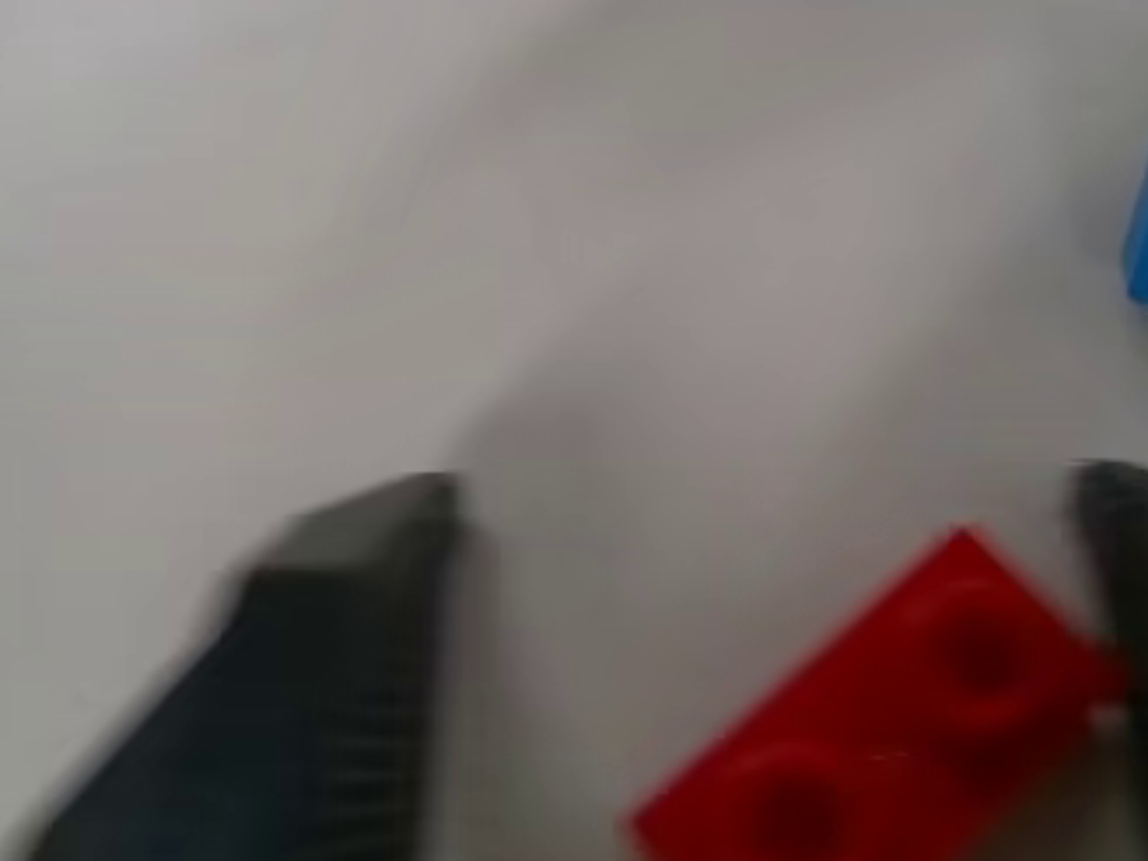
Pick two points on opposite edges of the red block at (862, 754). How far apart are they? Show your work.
Physical span ~ 1.6 cm
Opposite edges: (793, 677), (957, 859)
Apparent span = sqrt((957 - 793)**2 + (859 - 677)**2) = 245 px
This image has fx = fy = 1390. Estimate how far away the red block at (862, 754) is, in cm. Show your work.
Depth = focal length * physical span / apparent span = 1390 * 1.6 / 245 = 9.1 cm
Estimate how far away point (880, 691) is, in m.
0.093
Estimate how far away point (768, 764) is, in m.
0.088
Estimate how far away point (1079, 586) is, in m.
0.103
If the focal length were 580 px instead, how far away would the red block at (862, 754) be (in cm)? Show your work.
Depth = focal length * physical span / apparent span = 580 * 1.6 / 245 = 3.8 cm
